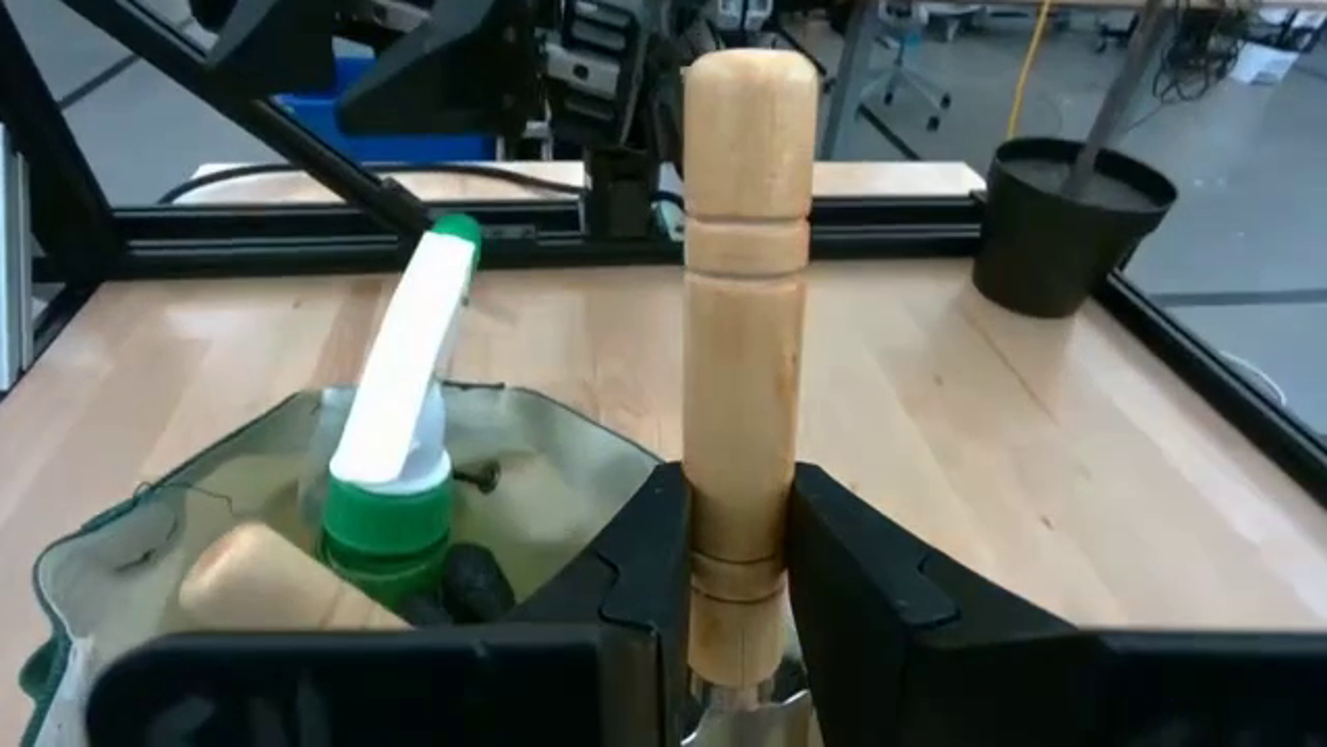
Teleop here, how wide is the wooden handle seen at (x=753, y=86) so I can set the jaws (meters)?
0.016
